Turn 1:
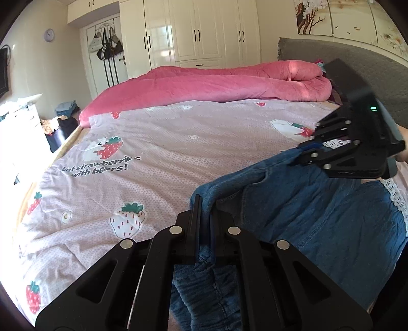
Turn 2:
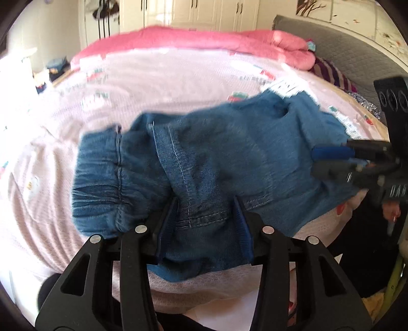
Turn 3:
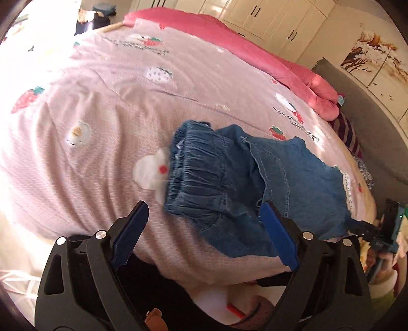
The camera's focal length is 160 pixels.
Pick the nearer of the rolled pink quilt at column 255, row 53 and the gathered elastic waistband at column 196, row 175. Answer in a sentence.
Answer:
Of the two, the rolled pink quilt at column 255, row 53 and the gathered elastic waistband at column 196, row 175, the one nearest the camera is the gathered elastic waistband.
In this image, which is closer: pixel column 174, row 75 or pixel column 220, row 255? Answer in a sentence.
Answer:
Of pixel column 174, row 75 and pixel column 220, row 255, the shallower in depth is pixel column 220, row 255.
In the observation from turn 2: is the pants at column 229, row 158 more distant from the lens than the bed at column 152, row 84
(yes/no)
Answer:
no
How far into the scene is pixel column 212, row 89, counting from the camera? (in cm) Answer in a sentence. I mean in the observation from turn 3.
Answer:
In camera coordinates, pixel column 212, row 89 has a depth of 33.2 cm.
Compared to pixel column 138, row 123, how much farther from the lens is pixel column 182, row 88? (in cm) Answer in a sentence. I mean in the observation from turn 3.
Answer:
Pixel column 182, row 88 is more remote from the camera than pixel column 138, row 123 by 9.7 cm.
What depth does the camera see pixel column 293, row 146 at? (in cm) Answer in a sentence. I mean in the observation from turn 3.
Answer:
The image puts pixel column 293, row 146 at a depth of 28.4 cm.
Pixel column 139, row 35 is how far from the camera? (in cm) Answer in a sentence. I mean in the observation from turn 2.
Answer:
The range from the camera to pixel column 139, row 35 is 56.4 cm.
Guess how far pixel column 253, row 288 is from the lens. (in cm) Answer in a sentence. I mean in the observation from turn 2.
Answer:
From the lens, pixel column 253, row 288 is about 12.4 cm away.
